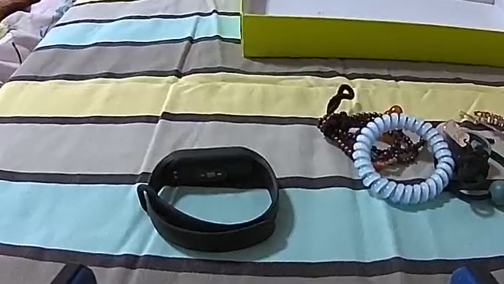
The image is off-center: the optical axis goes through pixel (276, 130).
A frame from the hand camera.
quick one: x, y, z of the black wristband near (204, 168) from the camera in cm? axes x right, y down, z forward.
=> -3.4, 1.2, 20.8
